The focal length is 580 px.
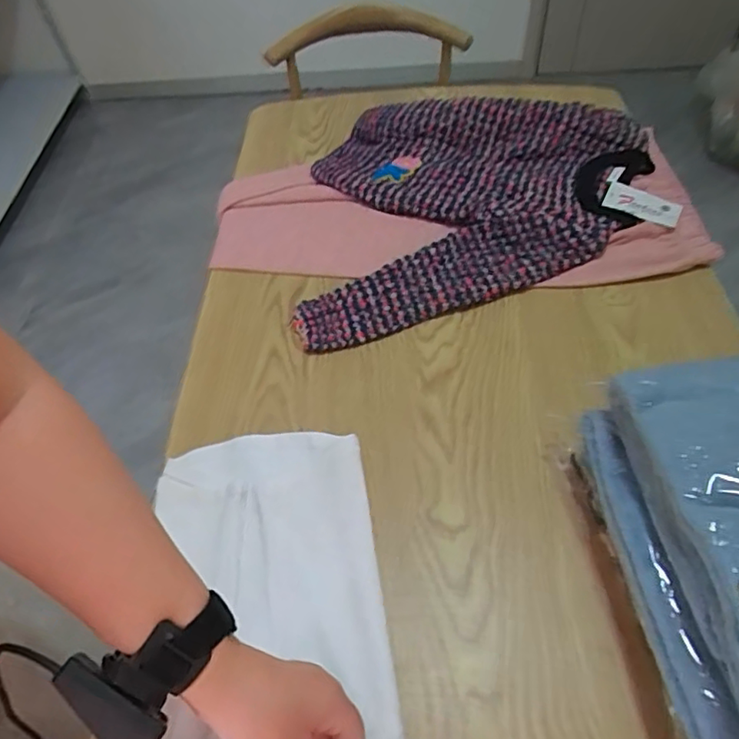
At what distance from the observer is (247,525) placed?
1.647 feet

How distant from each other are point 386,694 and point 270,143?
0.804 metres

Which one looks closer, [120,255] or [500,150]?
[500,150]

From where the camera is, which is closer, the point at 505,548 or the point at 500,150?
the point at 505,548

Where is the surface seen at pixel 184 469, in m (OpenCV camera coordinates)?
(-0.170, 0.092, 0.533)

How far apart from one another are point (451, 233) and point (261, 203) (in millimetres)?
268

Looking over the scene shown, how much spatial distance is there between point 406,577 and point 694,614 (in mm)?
207

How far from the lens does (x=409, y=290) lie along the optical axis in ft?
2.152

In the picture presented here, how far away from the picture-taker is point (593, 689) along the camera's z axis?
41.0cm

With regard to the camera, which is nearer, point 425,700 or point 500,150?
point 425,700

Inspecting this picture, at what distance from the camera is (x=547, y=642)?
0.430 metres

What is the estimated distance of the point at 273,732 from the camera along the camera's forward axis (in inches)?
13.60

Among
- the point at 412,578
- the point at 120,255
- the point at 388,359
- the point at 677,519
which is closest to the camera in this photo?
the point at 677,519

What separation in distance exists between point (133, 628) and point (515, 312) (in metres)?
0.491

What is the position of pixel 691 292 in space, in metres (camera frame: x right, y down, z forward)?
(0.369, -0.088, 0.663)

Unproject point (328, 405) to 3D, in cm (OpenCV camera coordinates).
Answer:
(-4.1, 3.6, 58.0)

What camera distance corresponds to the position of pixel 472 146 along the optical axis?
84.1 centimetres

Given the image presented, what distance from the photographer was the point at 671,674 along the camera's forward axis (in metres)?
0.356

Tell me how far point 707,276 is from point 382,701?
58.2 cm

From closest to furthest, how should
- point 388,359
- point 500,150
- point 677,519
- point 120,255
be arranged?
point 677,519
point 388,359
point 500,150
point 120,255

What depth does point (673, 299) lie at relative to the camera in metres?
0.658

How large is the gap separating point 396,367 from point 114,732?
389 millimetres

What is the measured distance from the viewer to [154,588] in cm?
32.4
